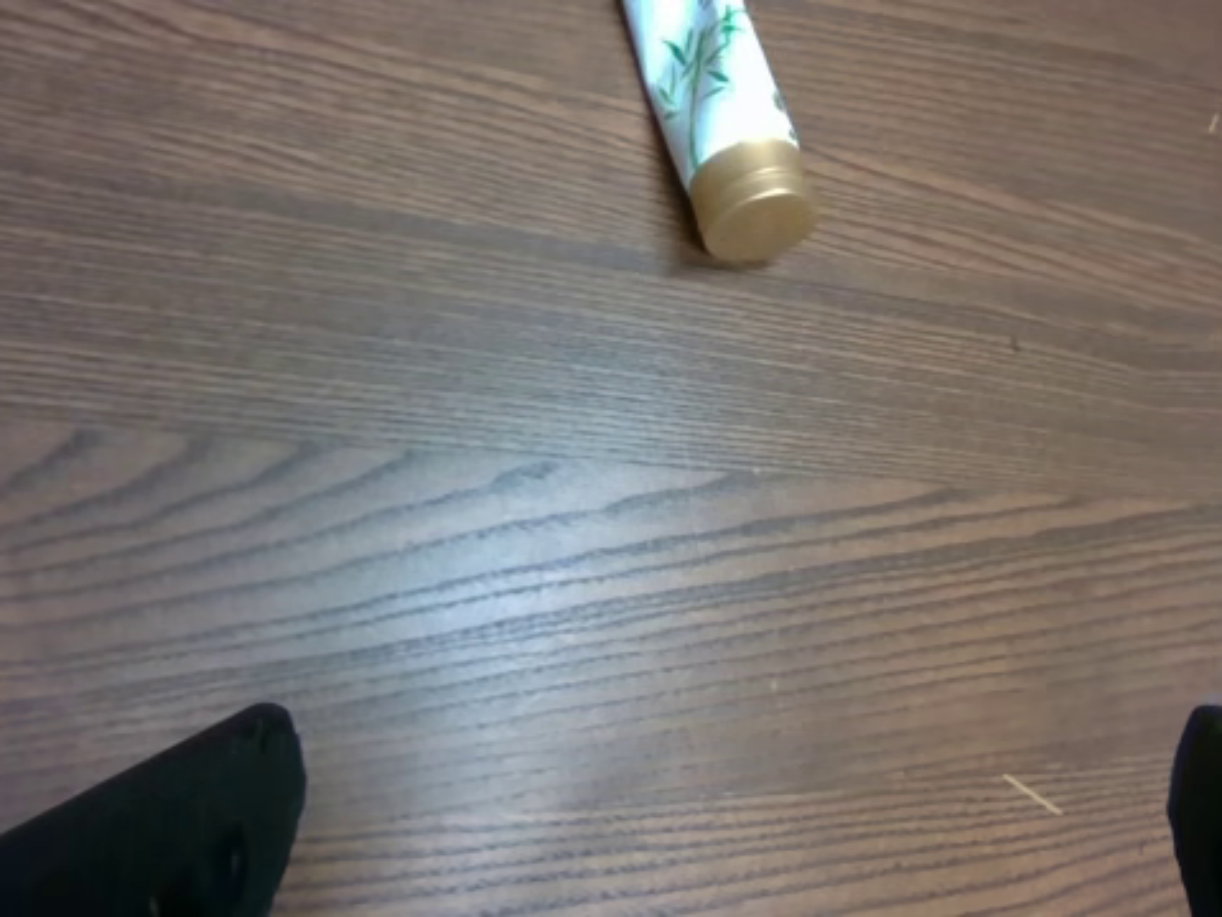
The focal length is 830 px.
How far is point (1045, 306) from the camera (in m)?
0.418
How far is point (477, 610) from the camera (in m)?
0.279
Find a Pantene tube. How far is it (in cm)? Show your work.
Pixel: (706, 75)
Edges: (668, 141), (780, 98)
Apparent size = sqrt((780 - 668)^2 + (141 - 98)^2) = 120 px
Physical size ≈ 4.8 cm
Distance from the camera = focal length * physical size / apparent size = 830 * 4.8 / 120 = 33.2 cm
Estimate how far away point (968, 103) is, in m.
0.434
